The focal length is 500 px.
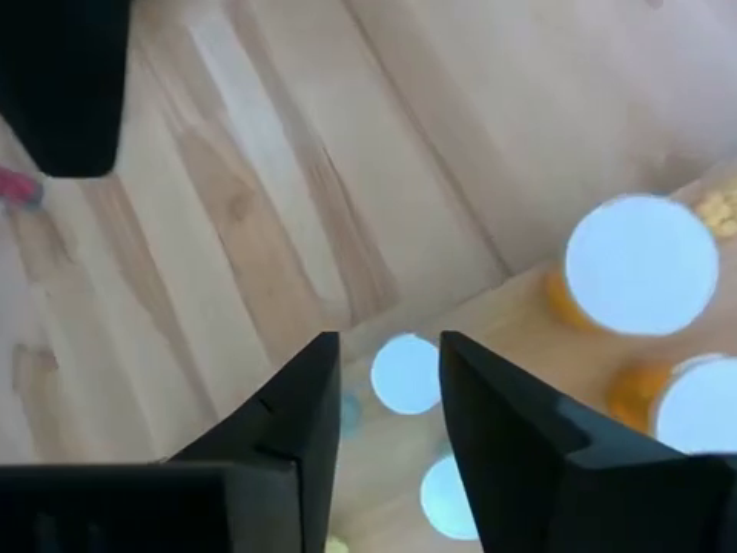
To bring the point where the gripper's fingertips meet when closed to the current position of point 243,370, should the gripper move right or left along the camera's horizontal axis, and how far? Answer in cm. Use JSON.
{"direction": "left", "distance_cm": 8.1}

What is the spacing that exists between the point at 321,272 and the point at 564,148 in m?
0.15

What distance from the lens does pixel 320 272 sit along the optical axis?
294 mm

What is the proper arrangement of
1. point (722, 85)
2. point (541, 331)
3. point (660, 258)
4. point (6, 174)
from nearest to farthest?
point (660, 258) < point (541, 331) < point (722, 85) < point (6, 174)

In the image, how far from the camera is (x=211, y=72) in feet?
1.07

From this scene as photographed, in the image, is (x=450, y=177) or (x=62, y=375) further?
(x=62, y=375)

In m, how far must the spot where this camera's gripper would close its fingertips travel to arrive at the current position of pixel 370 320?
0.17

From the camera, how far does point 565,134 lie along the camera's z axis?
279mm

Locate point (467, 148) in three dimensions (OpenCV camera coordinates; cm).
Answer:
(5.7, -7.4, 28.8)

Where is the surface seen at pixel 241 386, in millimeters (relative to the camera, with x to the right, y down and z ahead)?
(-75, 65, 293)

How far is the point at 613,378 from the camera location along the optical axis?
0.713 feet

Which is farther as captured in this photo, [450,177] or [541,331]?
[450,177]

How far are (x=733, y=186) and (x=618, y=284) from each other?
9.7 centimetres

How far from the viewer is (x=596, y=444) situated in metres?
0.06

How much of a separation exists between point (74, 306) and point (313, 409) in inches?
12.29

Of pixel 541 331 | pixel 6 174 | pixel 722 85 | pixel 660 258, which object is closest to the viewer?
pixel 660 258

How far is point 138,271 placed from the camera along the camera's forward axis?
0.32 m

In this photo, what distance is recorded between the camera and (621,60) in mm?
279

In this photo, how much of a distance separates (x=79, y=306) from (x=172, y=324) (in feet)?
0.23

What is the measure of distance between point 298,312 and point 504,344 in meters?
0.12

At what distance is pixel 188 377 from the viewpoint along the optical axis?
11.82 inches

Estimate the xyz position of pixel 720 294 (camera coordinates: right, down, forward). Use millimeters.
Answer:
(149, 7, 214)

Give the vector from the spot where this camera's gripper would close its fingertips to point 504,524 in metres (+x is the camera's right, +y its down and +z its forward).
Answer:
(0.014, 0.020, -0.034)

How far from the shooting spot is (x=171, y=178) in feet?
1.05

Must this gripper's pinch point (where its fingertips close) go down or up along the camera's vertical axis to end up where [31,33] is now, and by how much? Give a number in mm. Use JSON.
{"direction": "up", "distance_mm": 59}

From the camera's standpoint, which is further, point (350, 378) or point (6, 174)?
point (6, 174)

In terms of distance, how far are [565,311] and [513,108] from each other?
131mm
